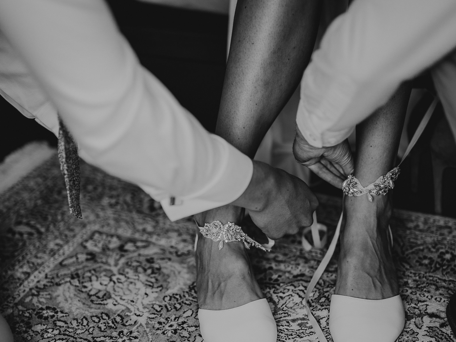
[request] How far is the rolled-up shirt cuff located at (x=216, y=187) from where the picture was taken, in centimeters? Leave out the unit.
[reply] 76.0
